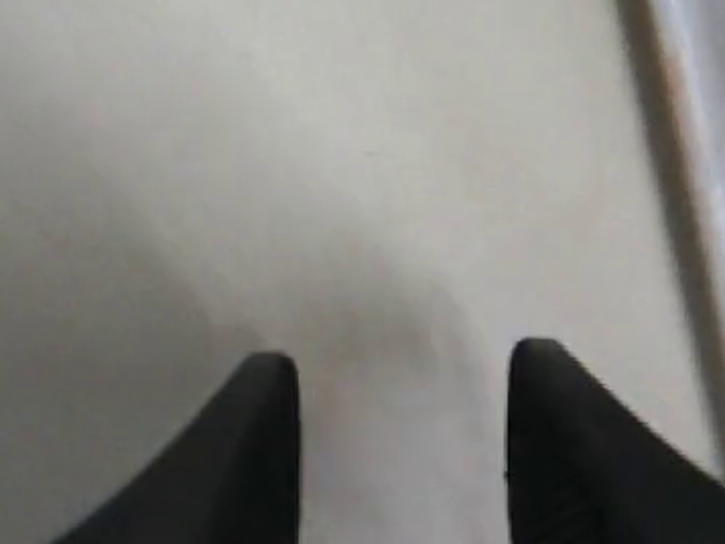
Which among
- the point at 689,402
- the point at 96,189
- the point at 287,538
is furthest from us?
the point at 689,402

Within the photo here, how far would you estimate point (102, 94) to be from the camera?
0.439ft

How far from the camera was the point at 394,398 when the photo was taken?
15.1 centimetres

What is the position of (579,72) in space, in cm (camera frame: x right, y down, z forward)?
(3.3, -3.0, 14.9)

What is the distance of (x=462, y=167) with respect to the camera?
0.484 feet

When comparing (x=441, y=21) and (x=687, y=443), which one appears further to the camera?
(x=687, y=443)

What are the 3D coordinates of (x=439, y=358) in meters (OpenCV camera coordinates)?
(0.012, 0.013, 0.152)

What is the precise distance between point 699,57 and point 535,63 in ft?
0.090

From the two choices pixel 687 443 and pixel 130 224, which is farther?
pixel 687 443

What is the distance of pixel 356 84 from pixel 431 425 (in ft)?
0.171

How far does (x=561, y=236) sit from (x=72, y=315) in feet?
0.238

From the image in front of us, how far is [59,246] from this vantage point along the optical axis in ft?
0.445

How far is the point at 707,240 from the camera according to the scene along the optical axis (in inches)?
6.26

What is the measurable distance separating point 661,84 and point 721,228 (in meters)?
0.025

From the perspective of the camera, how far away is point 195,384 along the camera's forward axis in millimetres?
143

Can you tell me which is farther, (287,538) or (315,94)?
(315,94)

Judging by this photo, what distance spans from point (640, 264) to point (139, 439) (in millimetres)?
80

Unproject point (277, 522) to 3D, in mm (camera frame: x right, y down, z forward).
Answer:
(-9, 25, 103)

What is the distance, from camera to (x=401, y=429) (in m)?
0.152

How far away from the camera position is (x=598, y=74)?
0.493 feet

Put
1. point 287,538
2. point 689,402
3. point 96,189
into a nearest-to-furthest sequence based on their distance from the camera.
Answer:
1. point 287,538
2. point 96,189
3. point 689,402

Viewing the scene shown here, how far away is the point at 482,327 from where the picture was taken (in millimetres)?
152

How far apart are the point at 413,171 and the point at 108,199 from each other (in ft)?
0.142
